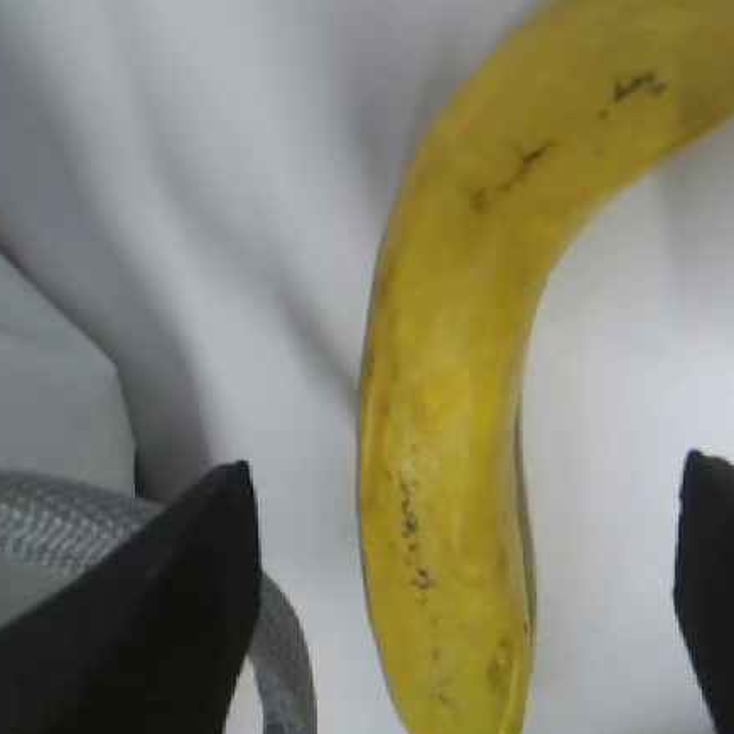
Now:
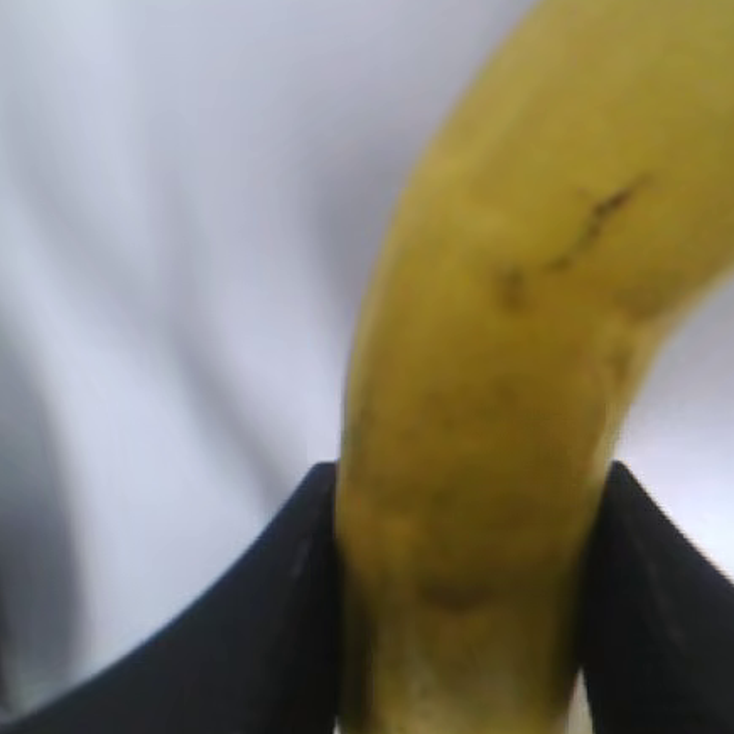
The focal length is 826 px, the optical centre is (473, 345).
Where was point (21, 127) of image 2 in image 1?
[141, 128]
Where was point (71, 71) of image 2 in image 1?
[175, 83]
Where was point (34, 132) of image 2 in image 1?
[151, 131]
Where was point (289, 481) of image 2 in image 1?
[352, 382]
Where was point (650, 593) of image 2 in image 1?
on the gripper
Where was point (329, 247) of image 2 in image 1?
[367, 192]
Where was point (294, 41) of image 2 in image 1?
[330, 41]
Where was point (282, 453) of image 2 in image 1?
[346, 359]
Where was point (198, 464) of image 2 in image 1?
[284, 376]
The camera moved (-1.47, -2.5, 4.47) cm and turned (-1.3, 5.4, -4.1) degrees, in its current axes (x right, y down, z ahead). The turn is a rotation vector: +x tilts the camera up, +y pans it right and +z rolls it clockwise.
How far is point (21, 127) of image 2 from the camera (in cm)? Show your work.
Match in image 1: (141, 128)
Lens distortion: small
With the camera's turn undone = (141, 128) rotated by (1.3, -5.4, 4.1) degrees = (62, 71)
Shift in y = 71 - 127 = -56 px
Pixels from centre = 71 - 345 = -274 px
Depth = (focal length × move down - pixels from centre × move ahead) / shift = (826 × (-2.5) - (-274) × 4.47) / (-56) = (-2065 - (-1224.78)) / (-56) = -840.22 / (-56) = 15.0 cm
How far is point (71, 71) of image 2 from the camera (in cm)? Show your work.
Match in image 1: (175, 83)
Lens distortion: small
With the camera's turn undone = (175, 83) rotated by (1.3, -5.4, 4.1) degrees = (102, 27)
Shift in y = 27 - 71 = -44 px
Pixels from centre = 27 - 345 = -318 px
Depth = (focal length × move down - pixels from centre × move ahead) / shift = (826 × (-2.5) - (-318) × 4.47) / (-44) = (-2065 - (-1421.46)) / (-44) = -643.54 / (-44) = 14.6 cm
